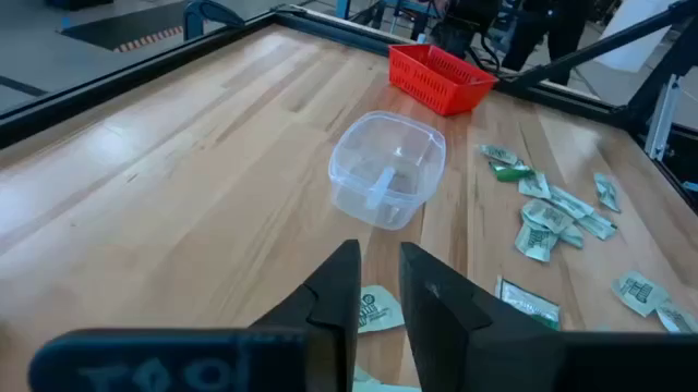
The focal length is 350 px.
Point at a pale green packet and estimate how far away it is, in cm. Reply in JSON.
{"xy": [382, 317], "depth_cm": 25.2}
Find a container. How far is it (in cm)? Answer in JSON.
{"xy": [388, 154], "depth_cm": 42.1}
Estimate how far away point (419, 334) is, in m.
0.083
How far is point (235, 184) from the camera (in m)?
0.329
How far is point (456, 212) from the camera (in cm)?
36.0
